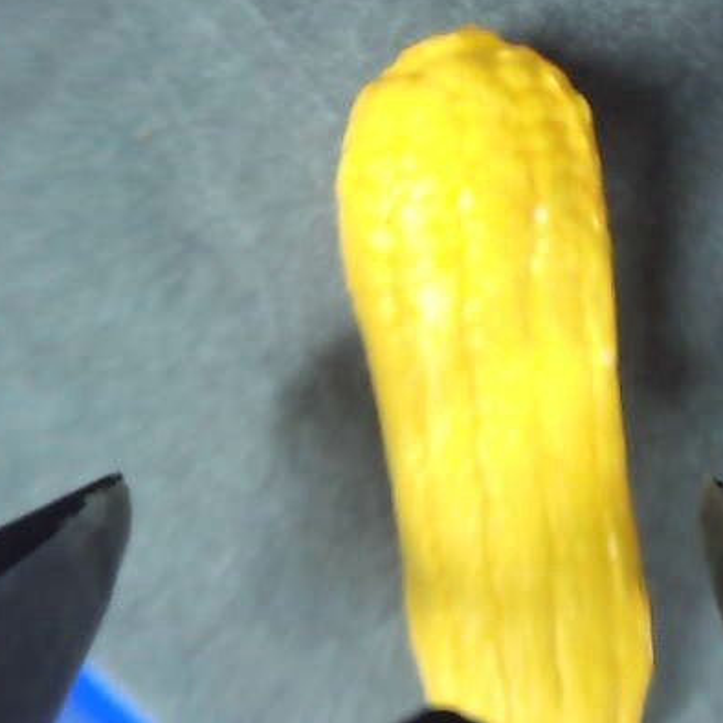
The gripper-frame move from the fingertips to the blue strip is 6.6 centimetres left, 6.6 centimetres down and 3.3 centimetres forward.
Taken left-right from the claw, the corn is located 0.9 centimetres right.
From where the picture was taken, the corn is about 11.6 centimetres away.
